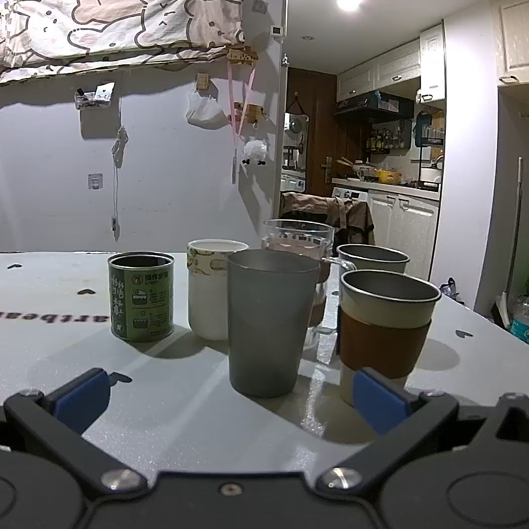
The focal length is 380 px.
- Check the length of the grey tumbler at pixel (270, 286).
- My estimate is 12.4 centimetres.
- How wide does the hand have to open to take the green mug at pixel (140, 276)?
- About 6.6 centimetres.
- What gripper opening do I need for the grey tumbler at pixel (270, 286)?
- I'd say 6.2 centimetres.
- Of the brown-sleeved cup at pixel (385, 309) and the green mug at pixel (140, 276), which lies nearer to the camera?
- The brown-sleeved cup, by the look of it.
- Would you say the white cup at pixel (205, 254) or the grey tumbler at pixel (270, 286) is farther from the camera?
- That would be the white cup.
